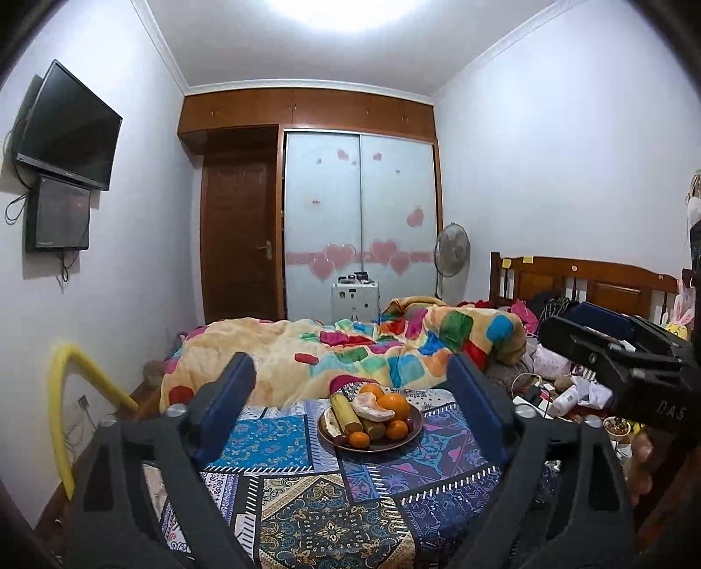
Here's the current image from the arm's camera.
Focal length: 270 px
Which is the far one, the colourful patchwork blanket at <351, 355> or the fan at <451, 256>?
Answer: the fan
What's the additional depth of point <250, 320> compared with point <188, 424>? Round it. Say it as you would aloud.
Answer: one hundred twelve centimetres
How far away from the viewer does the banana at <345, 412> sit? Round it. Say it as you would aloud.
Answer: forty-three centimetres
